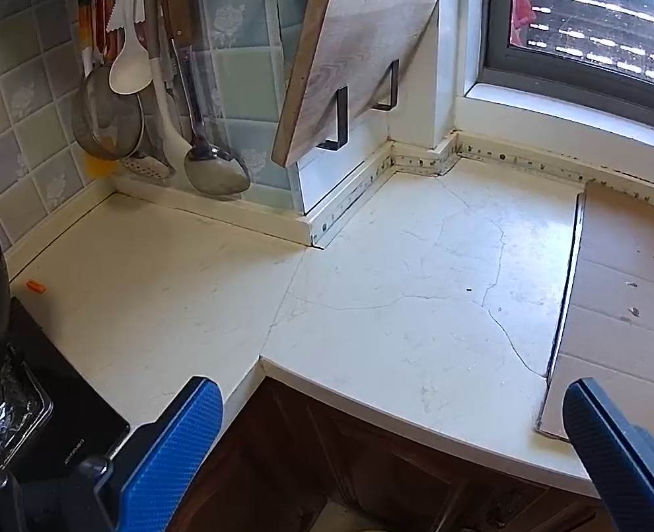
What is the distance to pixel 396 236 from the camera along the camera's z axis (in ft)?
1.839

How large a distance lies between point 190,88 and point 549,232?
540 mm

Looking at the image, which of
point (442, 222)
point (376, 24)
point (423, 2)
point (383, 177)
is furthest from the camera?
point (383, 177)

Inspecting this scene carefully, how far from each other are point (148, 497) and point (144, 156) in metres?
0.600

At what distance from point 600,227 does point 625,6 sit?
47.1 cm

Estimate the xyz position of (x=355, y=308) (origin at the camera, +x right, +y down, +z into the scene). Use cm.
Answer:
(3.3, 5.0, 47.1)

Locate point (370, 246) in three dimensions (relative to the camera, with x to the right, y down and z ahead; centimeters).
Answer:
(5.9, -2.6, 55.0)

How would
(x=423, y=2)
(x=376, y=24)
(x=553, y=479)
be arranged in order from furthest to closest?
(x=423, y=2) > (x=376, y=24) > (x=553, y=479)

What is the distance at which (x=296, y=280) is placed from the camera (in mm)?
519

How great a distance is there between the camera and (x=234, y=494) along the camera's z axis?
19.80 inches

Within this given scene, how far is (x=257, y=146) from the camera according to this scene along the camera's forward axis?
50.9cm

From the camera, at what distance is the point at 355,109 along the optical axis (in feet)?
1.649

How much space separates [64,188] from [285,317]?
55.9 centimetres

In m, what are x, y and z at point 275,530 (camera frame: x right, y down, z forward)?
(-0.119, 0.512, 0.677)

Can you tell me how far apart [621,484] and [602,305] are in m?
0.442

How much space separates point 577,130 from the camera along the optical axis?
58.5cm

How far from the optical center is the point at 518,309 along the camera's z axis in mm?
438

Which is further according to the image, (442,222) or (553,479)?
(442,222)

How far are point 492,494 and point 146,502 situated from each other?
43.9 cm

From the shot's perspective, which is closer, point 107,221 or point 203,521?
point 203,521

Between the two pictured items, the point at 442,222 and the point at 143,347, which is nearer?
the point at 143,347

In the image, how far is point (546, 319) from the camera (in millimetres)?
420

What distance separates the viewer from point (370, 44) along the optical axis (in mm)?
413
